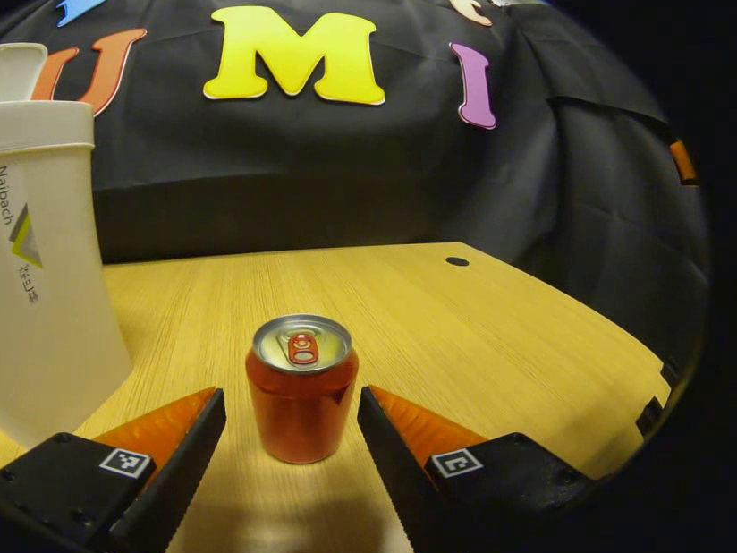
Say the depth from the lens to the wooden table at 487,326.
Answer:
0.354 meters
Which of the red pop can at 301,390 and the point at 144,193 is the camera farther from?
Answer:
the point at 144,193
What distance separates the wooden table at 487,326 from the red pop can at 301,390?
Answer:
0.302 meters
